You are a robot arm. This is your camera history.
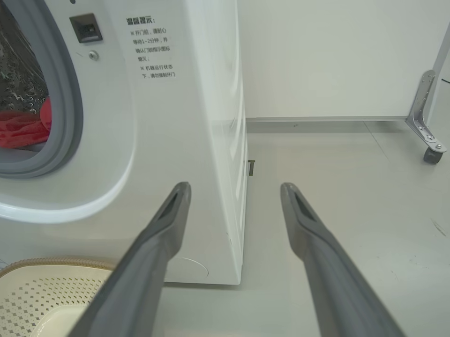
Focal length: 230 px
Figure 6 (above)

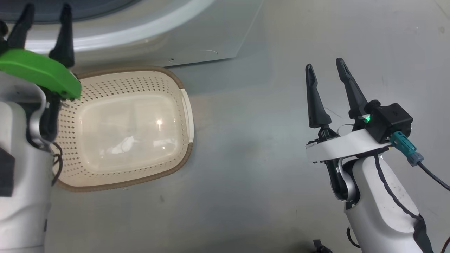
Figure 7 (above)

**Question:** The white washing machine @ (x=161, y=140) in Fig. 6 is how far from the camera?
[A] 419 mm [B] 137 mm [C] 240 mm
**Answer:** C

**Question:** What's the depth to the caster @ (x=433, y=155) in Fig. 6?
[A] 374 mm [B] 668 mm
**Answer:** B

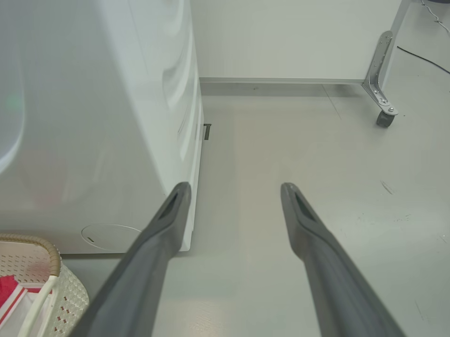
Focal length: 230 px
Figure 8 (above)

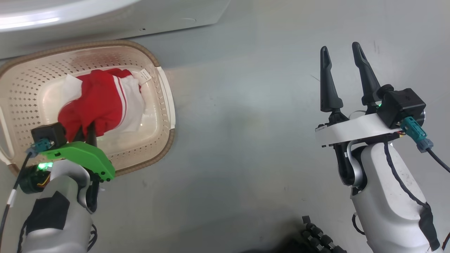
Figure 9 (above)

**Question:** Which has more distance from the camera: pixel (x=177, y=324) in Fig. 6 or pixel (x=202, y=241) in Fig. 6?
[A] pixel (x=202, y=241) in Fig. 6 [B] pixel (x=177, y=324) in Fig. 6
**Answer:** B

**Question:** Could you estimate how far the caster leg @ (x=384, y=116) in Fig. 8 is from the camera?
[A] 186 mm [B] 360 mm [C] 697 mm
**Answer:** C

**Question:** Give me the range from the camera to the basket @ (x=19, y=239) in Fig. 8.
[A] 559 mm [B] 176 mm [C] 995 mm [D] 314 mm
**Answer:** D

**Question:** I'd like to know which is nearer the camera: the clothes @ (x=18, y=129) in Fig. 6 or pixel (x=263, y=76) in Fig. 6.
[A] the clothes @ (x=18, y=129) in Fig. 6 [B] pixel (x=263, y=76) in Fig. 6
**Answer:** A

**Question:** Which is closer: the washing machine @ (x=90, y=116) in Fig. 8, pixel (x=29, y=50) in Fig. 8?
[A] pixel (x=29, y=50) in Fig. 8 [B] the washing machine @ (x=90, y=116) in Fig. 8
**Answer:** A

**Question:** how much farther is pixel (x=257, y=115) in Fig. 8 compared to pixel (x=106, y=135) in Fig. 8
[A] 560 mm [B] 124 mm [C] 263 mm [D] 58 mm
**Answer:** A

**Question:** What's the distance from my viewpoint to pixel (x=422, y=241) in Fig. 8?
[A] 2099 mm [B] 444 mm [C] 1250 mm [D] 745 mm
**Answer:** B

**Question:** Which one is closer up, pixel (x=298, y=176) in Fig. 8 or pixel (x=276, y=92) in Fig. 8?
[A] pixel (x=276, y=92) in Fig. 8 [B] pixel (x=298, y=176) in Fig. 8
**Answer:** B

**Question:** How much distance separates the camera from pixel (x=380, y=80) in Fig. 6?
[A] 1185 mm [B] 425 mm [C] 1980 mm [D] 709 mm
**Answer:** D

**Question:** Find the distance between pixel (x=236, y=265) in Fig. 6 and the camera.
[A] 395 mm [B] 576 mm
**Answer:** A

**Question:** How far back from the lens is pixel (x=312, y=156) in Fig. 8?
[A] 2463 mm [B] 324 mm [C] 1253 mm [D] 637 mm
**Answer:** D

